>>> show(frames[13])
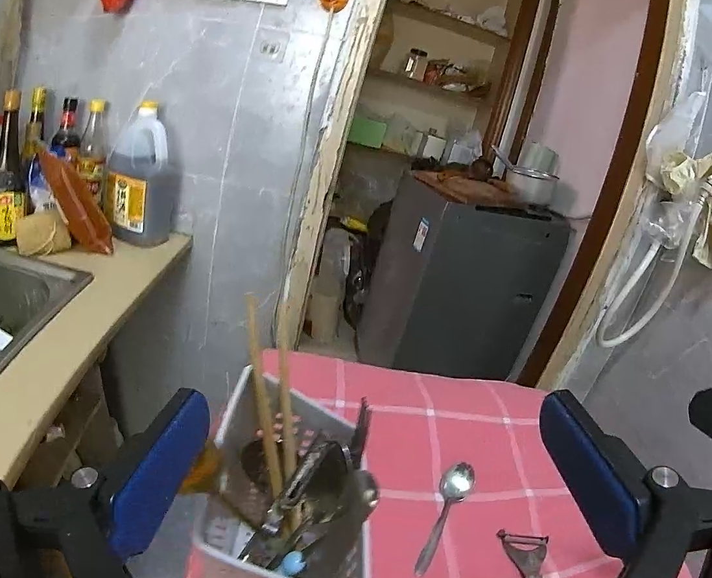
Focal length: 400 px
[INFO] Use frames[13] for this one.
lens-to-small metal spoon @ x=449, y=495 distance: 349 mm
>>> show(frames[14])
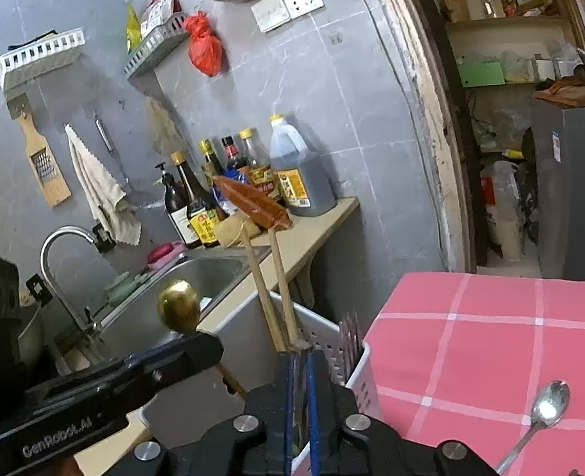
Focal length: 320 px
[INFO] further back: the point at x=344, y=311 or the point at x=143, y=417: The point at x=344, y=311
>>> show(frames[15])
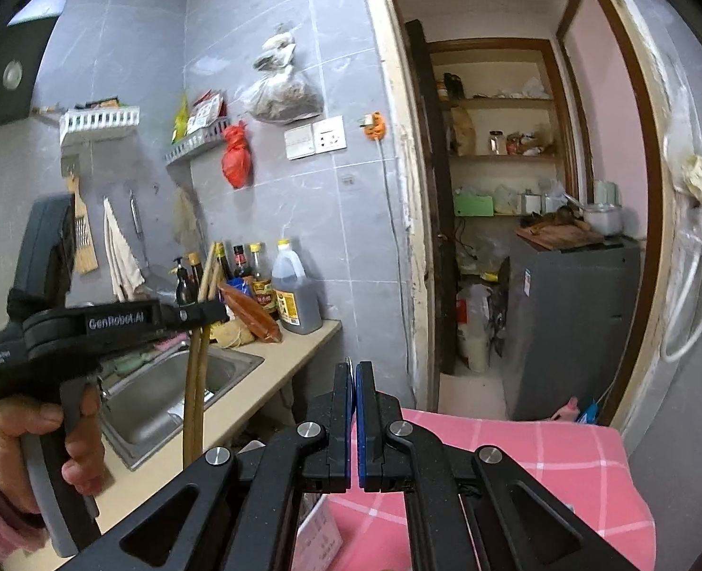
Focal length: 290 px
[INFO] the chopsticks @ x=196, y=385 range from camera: 168 mm
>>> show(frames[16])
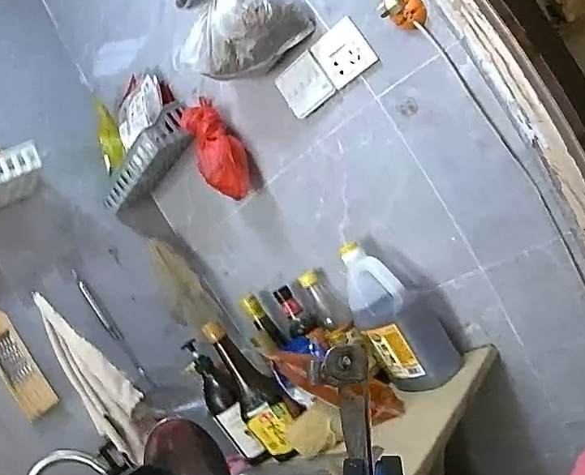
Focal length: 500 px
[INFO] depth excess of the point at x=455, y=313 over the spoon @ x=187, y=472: 582 mm
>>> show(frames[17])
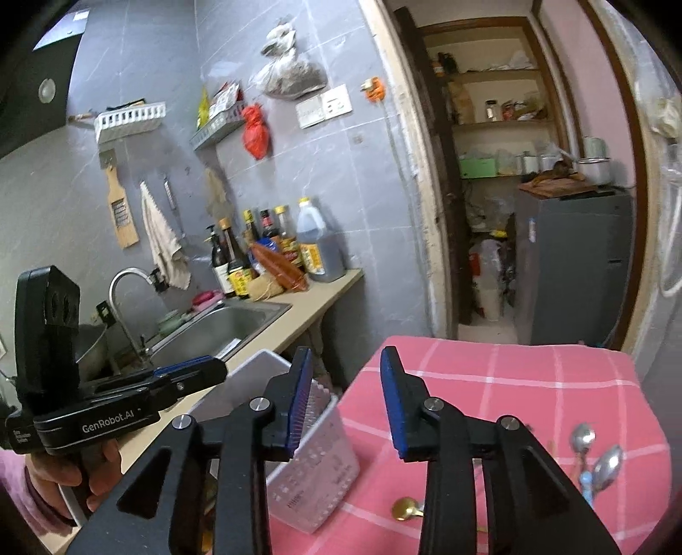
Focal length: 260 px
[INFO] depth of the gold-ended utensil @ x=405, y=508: 191 mm
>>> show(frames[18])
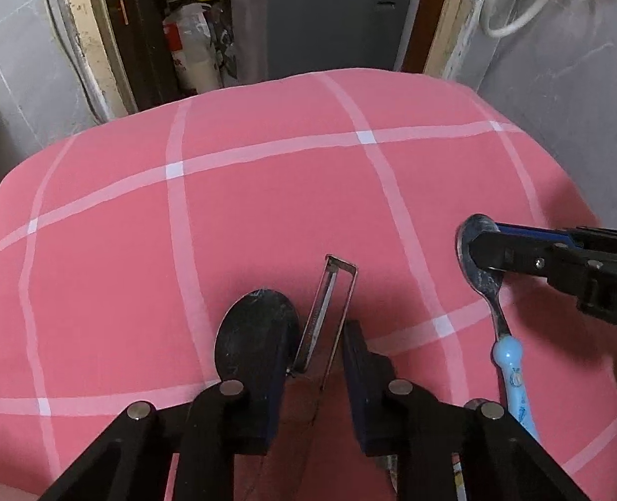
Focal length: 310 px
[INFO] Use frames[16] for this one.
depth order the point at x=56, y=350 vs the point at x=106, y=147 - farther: The point at x=106, y=147
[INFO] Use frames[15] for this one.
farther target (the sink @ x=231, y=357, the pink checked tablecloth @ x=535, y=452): The sink
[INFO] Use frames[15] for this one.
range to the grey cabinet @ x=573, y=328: 859 mm
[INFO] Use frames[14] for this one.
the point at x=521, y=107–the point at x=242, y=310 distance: 1920 mm
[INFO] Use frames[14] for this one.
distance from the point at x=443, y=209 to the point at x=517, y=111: 1337 mm
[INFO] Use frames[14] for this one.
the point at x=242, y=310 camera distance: 193 mm
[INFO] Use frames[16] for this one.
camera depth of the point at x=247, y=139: 886 mm
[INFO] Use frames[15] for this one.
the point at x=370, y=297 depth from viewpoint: 764 mm
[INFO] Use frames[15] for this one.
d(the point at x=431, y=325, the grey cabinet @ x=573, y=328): 633 mm
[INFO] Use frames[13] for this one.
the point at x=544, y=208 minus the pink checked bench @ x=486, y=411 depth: 816 mm
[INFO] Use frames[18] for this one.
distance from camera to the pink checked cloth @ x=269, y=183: 143 mm
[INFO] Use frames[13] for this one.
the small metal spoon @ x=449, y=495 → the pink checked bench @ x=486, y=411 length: 137 mm
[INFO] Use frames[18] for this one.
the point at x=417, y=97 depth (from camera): 182 mm
